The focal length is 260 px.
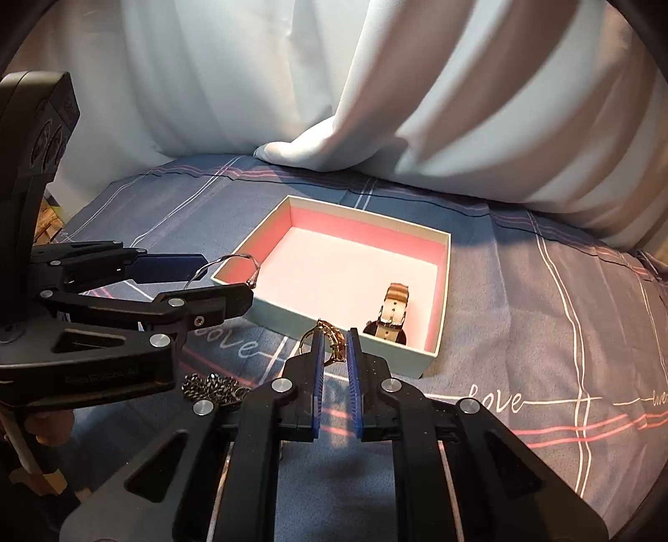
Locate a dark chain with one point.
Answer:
(213, 386)

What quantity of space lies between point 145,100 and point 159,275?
1.812 ft

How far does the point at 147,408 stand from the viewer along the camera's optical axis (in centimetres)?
15.8

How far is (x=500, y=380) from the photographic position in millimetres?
181

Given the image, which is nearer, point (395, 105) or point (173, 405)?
point (173, 405)

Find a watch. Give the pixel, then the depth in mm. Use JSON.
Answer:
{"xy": [390, 317], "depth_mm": 184}

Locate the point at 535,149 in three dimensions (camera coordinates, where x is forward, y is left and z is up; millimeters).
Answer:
(236, -272, 163)

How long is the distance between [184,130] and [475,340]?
680 mm

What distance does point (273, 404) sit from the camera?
0.069 meters

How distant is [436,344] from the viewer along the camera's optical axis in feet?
0.568

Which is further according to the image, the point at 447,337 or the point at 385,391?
the point at 447,337

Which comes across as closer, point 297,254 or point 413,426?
point 413,426

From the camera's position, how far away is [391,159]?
0.346m

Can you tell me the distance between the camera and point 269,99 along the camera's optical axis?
37.9 centimetres

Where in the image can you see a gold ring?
[330,334]

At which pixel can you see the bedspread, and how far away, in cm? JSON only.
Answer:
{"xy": [543, 334], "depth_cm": 20.1}

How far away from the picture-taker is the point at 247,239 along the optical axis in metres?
0.253

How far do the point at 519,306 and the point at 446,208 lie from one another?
0.641 ft

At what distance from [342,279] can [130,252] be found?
209 millimetres

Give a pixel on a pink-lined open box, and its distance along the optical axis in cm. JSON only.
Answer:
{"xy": [443, 292], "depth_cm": 21.4}

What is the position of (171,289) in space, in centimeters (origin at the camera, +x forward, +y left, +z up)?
(25.9, 18.9, -2.3)

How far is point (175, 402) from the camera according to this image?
169mm
